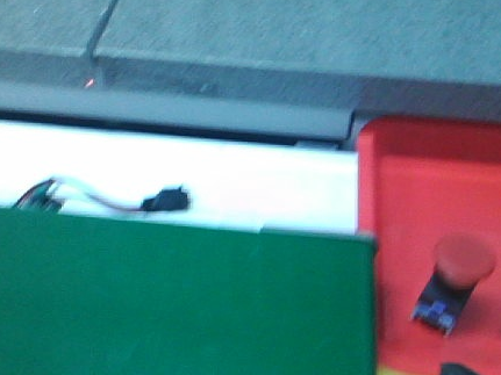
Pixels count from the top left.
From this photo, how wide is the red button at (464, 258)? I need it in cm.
3.6 centimetres
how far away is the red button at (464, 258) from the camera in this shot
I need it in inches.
14.6 inches
